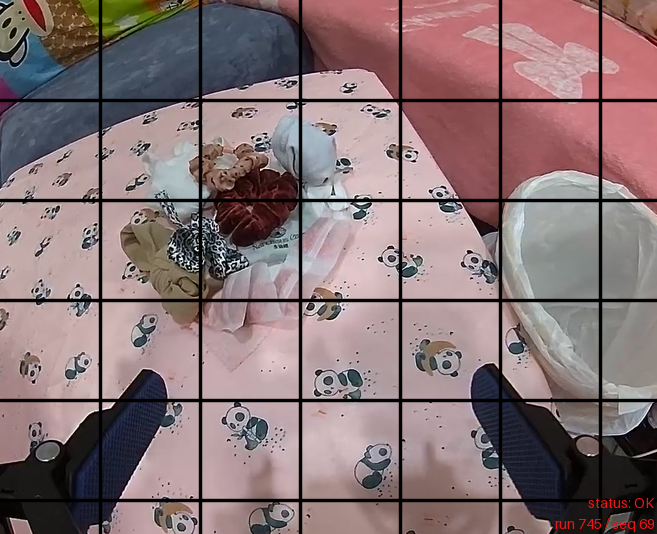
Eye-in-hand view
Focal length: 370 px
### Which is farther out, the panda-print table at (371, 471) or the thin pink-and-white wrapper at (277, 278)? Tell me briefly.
The thin pink-and-white wrapper is deeper.

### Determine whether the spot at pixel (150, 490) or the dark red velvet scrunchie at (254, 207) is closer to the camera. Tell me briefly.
The closer one is the spot at pixel (150, 490).

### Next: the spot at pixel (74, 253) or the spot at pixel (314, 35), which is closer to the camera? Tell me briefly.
Pretty sure it's the spot at pixel (74, 253).

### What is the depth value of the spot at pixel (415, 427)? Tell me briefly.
234 millimetres, roughly.

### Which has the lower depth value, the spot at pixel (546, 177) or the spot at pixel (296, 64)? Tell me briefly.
The spot at pixel (546, 177) is closest.

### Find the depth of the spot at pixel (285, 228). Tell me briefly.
That's 318 millimetres.

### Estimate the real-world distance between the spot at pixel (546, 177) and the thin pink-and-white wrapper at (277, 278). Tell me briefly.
About 284 millimetres.

